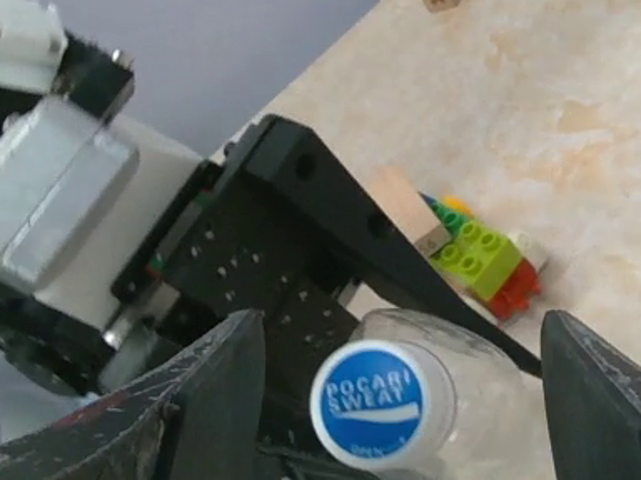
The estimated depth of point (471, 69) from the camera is 55.9cm.
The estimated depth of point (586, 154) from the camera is 43.3cm.
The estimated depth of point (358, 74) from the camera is 66.0cm.
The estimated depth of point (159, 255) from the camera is 21.9cm.
